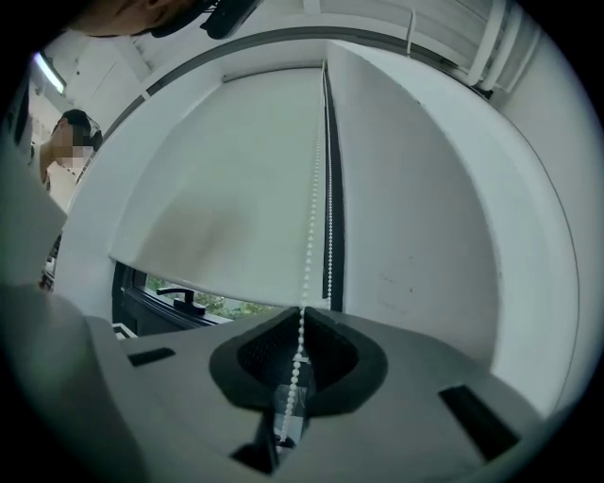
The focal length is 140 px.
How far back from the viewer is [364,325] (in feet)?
0.246

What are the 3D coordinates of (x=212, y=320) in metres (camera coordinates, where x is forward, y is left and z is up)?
(0.297, 0.226, -0.202)

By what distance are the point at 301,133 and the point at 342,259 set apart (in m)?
0.317

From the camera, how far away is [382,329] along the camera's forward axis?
2.69 inches

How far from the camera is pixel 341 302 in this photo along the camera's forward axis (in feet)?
0.715

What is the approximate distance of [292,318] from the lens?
0.095 metres

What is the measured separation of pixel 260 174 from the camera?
0.277 meters

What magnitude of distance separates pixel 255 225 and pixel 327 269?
14.5 cm

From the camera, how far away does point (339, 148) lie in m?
0.317

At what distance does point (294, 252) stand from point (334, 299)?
3.99 inches

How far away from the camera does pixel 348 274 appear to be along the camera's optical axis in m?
0.222

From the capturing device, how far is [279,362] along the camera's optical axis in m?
0.077

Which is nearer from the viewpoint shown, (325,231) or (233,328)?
(233,328)

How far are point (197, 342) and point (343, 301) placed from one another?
0.211 metres

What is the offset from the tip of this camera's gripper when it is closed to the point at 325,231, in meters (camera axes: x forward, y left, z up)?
(0.139, -0.046, 0.068)

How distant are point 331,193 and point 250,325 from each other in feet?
0.842

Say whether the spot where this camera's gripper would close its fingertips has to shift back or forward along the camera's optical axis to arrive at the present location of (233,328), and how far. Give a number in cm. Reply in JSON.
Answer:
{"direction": "back", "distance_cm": 3.9}

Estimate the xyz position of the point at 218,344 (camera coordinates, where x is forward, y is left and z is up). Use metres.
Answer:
(0.051, 0.039, -0.048)

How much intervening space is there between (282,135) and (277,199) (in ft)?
0.632

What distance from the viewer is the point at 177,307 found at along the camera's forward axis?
303 mm

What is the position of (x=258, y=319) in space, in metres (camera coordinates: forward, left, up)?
(0.085, 0.029, -0.052)
